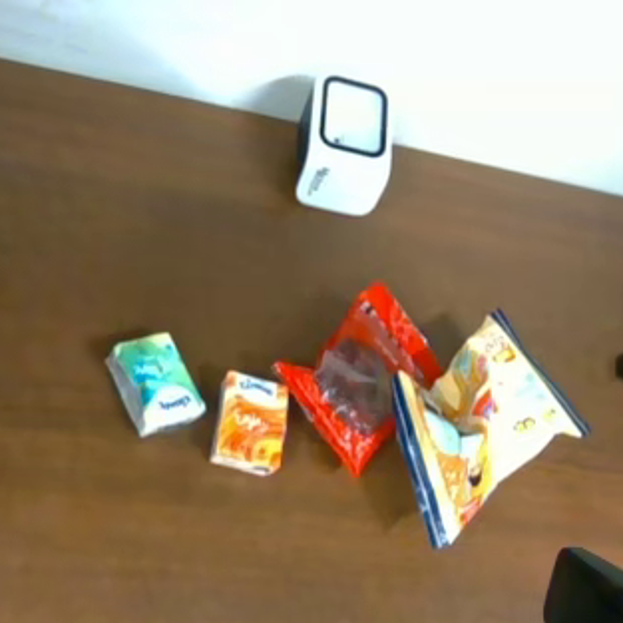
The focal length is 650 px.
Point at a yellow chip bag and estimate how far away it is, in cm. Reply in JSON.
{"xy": [478, 424], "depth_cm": 50.2}
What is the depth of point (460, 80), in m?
0.716
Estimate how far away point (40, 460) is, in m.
0.473
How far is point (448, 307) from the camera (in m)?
0.666
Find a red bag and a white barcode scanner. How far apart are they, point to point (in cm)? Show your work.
Red bag: pixel (377, 325), depth ≈ 58.5 cm
White barcode scanner: pixel (345, 142), depth ≈ 65.3 cm
Offset in the image plane ≈ 19.0 cm
Depth offset = 65.3 − 58.5 = 6.8 cm
Total distance = √(offset in the image plane² + depth offset²) = √(19.0² + 6.8²) = 20.2 cm
